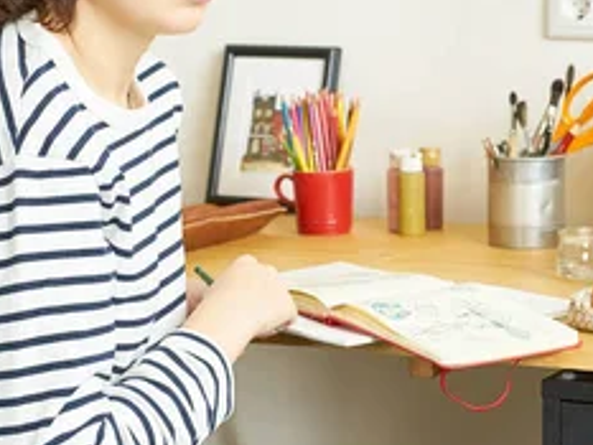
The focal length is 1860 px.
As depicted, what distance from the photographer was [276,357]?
2.43 m

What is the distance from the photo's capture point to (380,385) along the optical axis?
2.35m

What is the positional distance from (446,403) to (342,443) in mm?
176

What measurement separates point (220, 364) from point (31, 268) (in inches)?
8.4

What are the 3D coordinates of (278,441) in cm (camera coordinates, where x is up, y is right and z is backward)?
(-29, -2, -245)

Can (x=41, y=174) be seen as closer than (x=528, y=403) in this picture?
Yes

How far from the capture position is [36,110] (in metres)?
1.34

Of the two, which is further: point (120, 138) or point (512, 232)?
point (512, 232)

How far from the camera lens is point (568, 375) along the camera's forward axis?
61.6 inches

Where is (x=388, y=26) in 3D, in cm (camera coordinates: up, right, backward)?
(24, 11, -227)

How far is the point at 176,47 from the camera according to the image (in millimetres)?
2435

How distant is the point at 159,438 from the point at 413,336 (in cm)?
30

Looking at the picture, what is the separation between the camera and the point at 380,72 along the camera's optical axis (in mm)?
2289

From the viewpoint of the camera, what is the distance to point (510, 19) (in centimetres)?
219

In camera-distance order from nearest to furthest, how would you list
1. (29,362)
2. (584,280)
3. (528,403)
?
(29,362) → (584,280) → (528,403)

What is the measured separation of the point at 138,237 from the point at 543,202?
0.66 metres

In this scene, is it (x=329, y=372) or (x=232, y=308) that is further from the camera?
(x=329, y=372)

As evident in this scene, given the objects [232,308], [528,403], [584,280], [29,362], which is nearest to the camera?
[29,362]

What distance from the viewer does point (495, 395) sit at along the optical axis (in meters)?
2.25

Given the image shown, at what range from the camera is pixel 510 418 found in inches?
88.8

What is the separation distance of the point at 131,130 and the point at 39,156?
0.51 ft

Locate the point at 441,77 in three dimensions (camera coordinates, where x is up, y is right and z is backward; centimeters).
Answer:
(18, 18, -225)

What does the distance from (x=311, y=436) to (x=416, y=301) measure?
2.55ft
